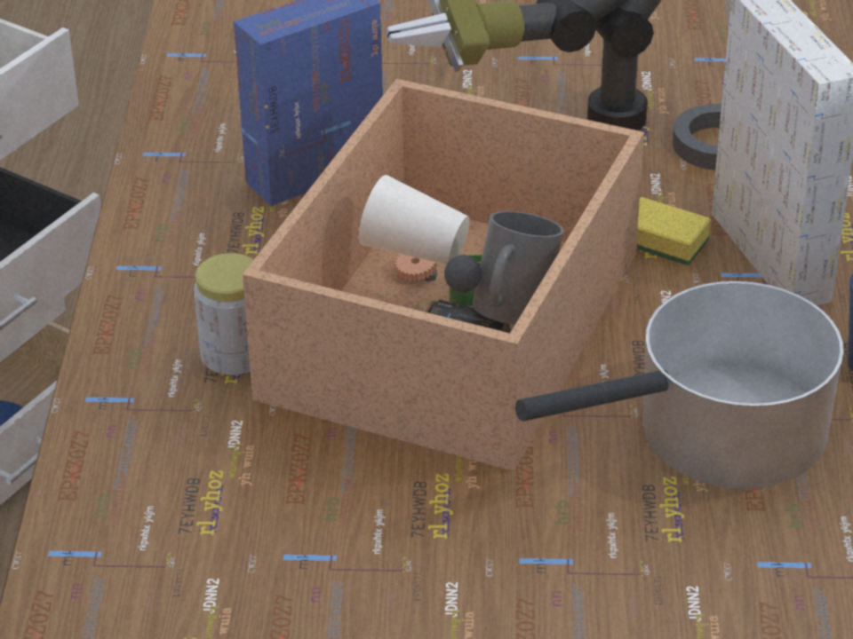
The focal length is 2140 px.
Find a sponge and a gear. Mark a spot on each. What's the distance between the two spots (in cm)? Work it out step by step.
Sponge: at (671, 232), depth ≈ 247.2 cm
Gear: at (413, 267), depth ≈ 244.3 cm
Gap across the image ≈ 30.0 cm
Depth gap = 247.2 - 244.3 = 2.9 cm
Straight-line distance = √(gap across the image² + depth gap²) = √(30.0² + 2.9²) = 30.1 cm
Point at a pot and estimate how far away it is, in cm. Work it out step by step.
Position in the image: (732, 365)
Edges: (659, 457), (719, 282)
Apparent size = √((719 - 659)² + (457 - 282)²) = 185 px
Real size ≈ 20.1 cm
Distance = focal length · real size / apparent size = 2140 · 20.1 / 185 = 232.5 cm
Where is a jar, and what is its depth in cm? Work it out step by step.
Position in the image: (222, 313)
Edges: (221, 373), (223, 254)
Apparent size = √((223 - 221)² + (373 - 254)²) = 119 px
Real size ≈ 13.0 cm
Distance = focal length · real size / apparent size = 2140 · 13.0 / 119 = 233.8 cm
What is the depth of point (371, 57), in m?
2.538
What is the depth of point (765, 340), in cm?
229.7
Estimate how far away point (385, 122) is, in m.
2.441
